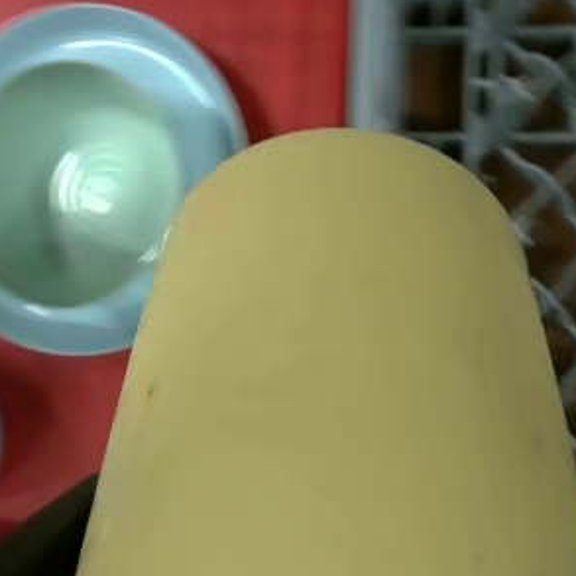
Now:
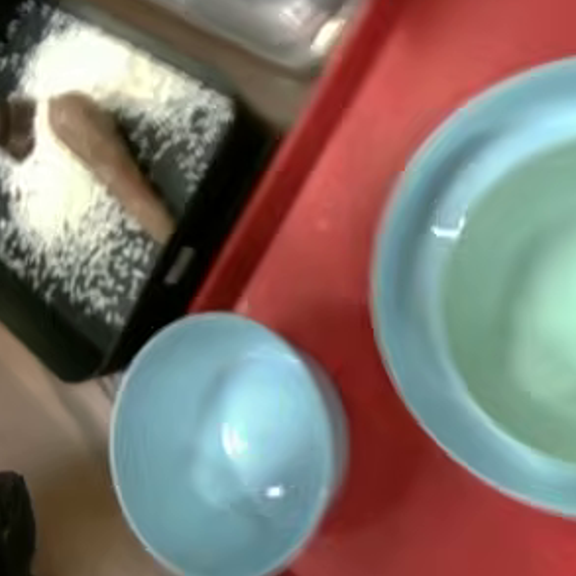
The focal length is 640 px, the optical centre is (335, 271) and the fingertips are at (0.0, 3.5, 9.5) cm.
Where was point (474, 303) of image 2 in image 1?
[11, 237]
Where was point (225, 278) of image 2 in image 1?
out of view
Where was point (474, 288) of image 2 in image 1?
[5, 225]
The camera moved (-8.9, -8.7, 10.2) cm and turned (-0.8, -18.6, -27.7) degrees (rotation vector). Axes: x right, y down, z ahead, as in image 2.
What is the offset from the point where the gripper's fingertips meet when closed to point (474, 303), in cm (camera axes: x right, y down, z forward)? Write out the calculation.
Match in image 1: (11, 237)
Lens distortion: small
With the camera's turn undone = (11, 237) rotated by (0.8, 18.6, 27.7) degrees = (283, 145)
Parallax in x = 283 - 474 = -191 px
Pixels from centre = 283 - 335 = -52 px
Depth = (focal length * move right - pixels from centre * move ahead) / parallax = (640 * (-8.9) - (-52) * 10.2) / (-191) = (-5696 - (-530.4)) / (-191) = -5165.6 / (-191) = 27.0 cm
Right of the camera = (x - centre x) * depth / focal length = (474 - 335) * 27.0 / 640 = 5.9 cm
Down from the camera = (y - centre y) * depth / focal length = (303 - 271) * 27.0 / 640 = 1.4 cm
Offset = (right, down, depth) - fingertips = (5.9, 1.4, 27.0) - (0.0, 3.5, 9.5) = (5.9, -2.1, 17.5) cm
Between the fingers? no
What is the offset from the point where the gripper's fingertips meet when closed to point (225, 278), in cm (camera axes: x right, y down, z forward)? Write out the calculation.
Match in image 1: out of view, so can't triangulate
Depth by eye: about 33.7 cm
Right of the camera = (x - centre x) * depth / focal length = (225 - 335) * 33.7 / 640 = -5.8 cm
Down from the camera = (y - centre y) * depth / focal length = (278 - 271) * 33.7 / 640 = 0.4 cm
Offset = (right, down, depth) - fingertips = (-5.8, 0.4, 33.7) - (0.0, 3.5, 9.5) = (-5.8, -3.1, 24.2) cm
Between the fingers? no
